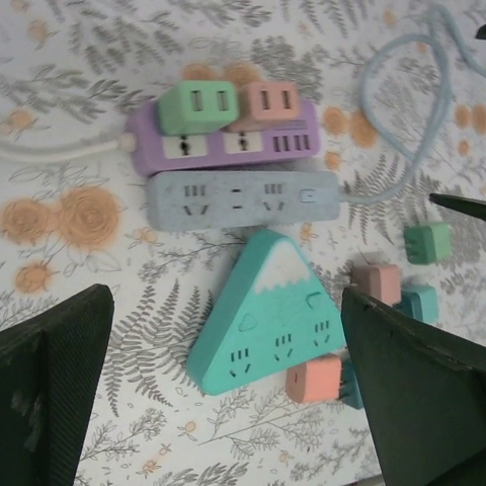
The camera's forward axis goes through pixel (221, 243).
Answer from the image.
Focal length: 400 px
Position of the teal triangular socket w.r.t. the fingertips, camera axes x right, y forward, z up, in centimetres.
3.8, 16.5, -3.3
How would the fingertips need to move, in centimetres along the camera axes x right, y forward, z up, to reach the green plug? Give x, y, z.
-1.7, 9.3, 10.3
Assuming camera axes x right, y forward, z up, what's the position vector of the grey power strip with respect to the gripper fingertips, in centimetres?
1.4, 16.4, 5.4
